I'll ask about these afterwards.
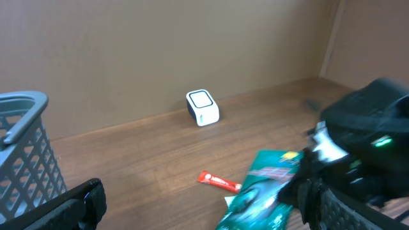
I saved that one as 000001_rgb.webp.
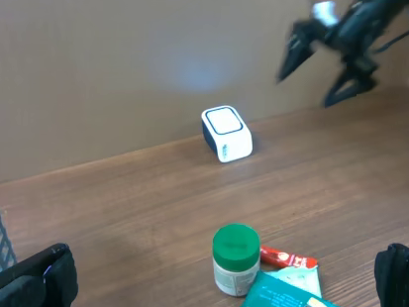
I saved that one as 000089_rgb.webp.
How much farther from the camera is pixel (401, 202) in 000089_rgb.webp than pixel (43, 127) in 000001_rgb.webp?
233 mm
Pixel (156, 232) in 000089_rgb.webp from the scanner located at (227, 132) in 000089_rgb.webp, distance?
275 mm
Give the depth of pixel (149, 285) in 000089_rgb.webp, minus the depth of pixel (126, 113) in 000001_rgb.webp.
-271 mm
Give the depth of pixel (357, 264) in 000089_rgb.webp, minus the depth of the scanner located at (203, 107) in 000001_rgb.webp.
-246 mm
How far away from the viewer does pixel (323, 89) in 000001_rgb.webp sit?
966 mm
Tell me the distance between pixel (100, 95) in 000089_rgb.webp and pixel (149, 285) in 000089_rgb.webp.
423 mm
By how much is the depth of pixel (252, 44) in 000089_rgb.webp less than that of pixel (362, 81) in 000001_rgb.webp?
148 mm
